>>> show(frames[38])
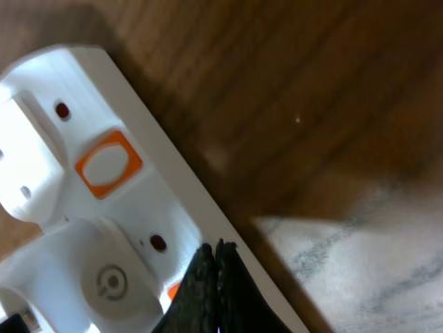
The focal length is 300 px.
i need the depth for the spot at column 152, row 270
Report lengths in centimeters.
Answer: 9.9 centimeters
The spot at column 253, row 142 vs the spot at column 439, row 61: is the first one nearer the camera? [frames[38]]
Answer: No
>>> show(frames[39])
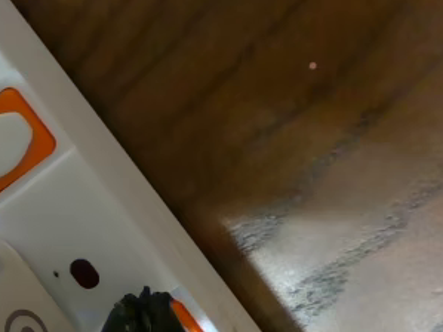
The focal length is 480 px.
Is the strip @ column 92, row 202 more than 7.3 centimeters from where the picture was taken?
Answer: Yes
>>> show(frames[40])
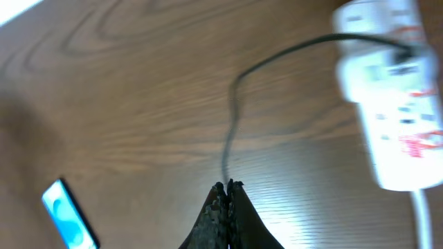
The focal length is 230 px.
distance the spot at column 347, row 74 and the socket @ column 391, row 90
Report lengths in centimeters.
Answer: 3.9 centimeters
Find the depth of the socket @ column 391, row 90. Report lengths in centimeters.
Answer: 20.3 centimeters
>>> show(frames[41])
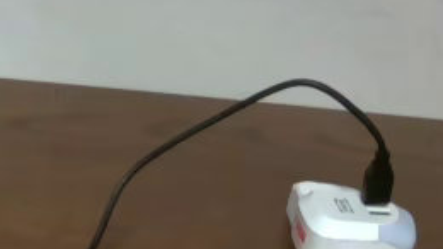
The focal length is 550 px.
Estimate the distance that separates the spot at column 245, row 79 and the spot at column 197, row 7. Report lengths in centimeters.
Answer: 9.6 centimeters
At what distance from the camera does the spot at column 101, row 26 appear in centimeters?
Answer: 58.5 centimeters
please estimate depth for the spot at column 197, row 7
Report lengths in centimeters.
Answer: 58.8 centimeters
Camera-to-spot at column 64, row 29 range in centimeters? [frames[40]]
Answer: 40.8 centimeters
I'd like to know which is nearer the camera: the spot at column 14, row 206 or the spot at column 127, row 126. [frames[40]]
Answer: The spot at column 127, row 126
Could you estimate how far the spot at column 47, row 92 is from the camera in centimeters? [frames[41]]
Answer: 58.8 centimeters
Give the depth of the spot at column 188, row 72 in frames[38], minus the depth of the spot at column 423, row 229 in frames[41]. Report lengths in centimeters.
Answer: -35.5 centimeters
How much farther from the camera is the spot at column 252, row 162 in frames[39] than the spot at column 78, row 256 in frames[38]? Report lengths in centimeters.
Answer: 2.7 centimeters
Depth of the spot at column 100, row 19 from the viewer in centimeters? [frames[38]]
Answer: 10.8 centimeters
